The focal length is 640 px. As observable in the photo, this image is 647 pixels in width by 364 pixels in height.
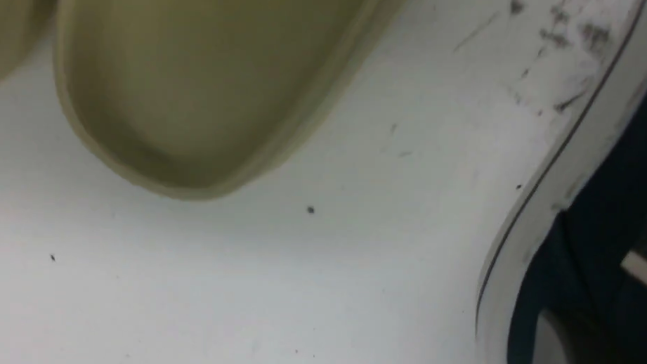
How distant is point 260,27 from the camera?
205 millimetres

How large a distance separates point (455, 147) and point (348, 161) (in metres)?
0.039

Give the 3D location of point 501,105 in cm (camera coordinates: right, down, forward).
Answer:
(6.4, -2.7, 22.9)

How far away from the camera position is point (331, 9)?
0.637 feet

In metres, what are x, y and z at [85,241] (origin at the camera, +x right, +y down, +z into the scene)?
(-0.093, 0.023, 0.249)

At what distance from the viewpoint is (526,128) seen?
0.759 ft

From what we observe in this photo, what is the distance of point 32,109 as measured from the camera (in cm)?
23.4

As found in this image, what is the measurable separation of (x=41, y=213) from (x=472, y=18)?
17.5cm

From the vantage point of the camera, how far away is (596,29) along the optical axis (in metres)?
0.220

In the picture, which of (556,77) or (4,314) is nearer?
(556,77)

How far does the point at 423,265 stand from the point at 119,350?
5.12 inches

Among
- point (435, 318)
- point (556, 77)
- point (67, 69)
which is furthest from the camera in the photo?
point (435, 318)

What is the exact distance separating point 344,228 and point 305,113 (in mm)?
62

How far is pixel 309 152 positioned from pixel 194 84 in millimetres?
50

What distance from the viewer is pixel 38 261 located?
0.826 ft

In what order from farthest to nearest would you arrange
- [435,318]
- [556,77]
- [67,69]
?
[435,318], [556,77], [67,69]

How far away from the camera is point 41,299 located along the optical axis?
0.842 ft

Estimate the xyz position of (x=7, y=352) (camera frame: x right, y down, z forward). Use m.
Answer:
(-0.131, 0.071, 0.264)

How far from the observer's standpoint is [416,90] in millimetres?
228

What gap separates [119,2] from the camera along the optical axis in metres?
0.196

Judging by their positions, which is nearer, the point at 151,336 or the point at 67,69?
the point at 67,69

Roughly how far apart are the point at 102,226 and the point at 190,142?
59mm

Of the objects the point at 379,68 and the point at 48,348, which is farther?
the point at 48,348
